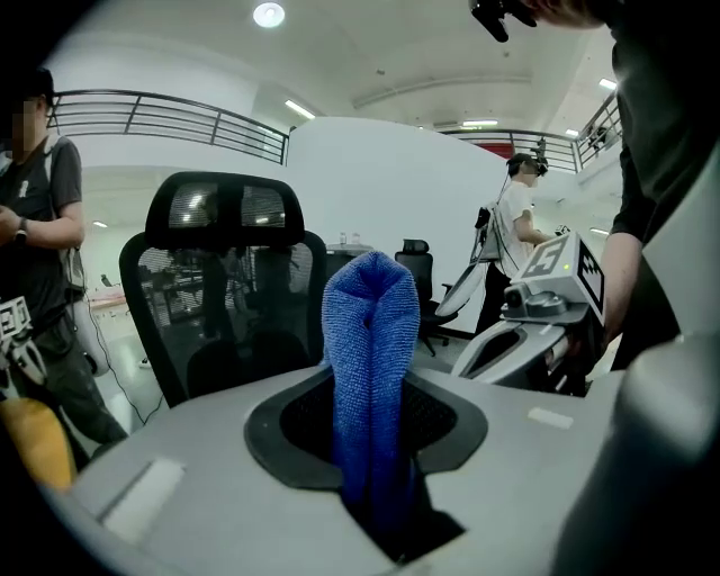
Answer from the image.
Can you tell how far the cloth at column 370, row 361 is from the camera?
roughly 0.09 m
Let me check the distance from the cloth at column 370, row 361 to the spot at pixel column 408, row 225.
roughly 2.09 m
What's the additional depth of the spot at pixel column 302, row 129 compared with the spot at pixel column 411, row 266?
roughly 0.78 m
